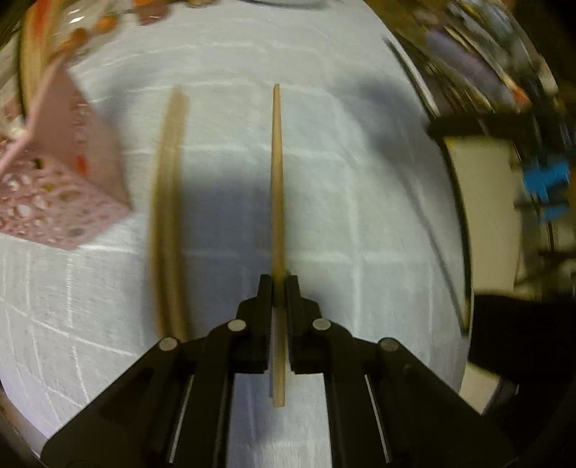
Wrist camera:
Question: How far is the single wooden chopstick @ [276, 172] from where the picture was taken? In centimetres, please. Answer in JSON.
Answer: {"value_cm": 14.3}

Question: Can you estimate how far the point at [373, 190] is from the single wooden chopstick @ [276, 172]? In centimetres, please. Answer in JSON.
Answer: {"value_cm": 7.5}

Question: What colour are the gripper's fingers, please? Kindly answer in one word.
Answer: Black

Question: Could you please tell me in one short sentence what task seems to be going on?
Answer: The gripper seems to be picking up or moving a thin wooden stick.

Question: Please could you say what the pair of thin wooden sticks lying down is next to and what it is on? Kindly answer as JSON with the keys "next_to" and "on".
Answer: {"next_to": "pink patterned container", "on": "grey patterned table surface"}

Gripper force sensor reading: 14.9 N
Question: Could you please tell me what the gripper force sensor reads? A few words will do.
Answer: It reads 14.9 N

